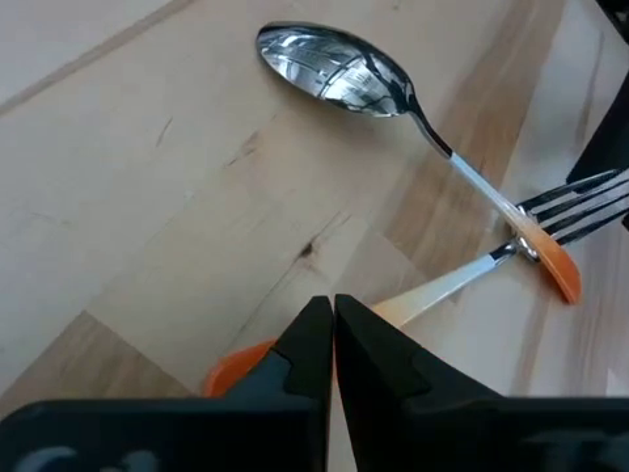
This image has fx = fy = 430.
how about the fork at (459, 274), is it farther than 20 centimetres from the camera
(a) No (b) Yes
(a) No
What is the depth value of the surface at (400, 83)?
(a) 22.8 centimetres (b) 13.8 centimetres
(b) 13.8 centimetres
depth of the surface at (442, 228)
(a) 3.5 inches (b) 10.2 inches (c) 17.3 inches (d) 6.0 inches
(d) 6.0 inches
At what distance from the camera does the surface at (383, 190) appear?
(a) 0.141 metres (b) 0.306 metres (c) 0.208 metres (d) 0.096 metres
(a) 0.141 metres
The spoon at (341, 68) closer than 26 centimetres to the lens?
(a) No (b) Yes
(b) Yes
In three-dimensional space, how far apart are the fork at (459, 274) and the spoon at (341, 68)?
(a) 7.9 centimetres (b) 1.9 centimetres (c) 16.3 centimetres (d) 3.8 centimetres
(a) 7.9 centimetres
